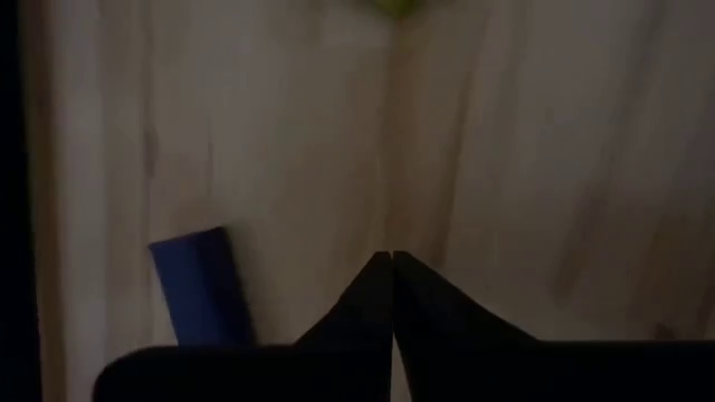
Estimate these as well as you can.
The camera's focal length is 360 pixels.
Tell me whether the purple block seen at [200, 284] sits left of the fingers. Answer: Yes
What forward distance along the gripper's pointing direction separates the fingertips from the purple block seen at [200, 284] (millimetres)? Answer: Approximately 8 mm.
